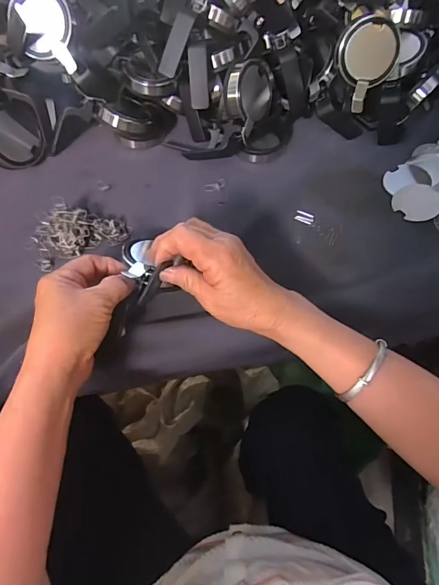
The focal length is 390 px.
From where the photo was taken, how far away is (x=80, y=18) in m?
0.447

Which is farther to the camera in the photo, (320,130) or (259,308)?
(320,130)

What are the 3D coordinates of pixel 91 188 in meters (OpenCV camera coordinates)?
(-0.156, -0.127, 0.476)

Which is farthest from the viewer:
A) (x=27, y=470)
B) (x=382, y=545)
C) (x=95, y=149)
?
(x=95, y=149)

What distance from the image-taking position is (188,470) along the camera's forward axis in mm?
645

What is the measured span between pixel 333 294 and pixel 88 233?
0.270 meters

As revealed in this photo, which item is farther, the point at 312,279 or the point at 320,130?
the point at 320,130

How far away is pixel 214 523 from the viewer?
60.3cm

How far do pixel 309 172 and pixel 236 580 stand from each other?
43.2 cm

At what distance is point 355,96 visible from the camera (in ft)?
1.518

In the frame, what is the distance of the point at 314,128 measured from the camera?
53.0 centimetres

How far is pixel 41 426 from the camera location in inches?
10.56

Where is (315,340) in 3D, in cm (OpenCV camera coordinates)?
(7.9, 4.0, 32.1)

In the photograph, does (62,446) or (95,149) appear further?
(95,149)

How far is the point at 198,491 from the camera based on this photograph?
2.062 ft

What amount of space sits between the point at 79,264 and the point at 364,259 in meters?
0.296

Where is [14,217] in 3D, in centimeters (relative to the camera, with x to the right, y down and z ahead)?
(-23.2, -8.5, 44.2)

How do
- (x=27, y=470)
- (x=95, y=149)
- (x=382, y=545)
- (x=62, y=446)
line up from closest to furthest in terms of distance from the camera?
(x=27, y=470)
(x=62, y=446)
(x=382, y=545)
(x=95, y=149)

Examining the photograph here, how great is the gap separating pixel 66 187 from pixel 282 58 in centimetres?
30.2

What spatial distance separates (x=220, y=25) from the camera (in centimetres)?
46.1

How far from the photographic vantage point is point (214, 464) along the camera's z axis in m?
0.650

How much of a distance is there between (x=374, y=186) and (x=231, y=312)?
0.951ft

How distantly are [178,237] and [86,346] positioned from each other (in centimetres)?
11.2
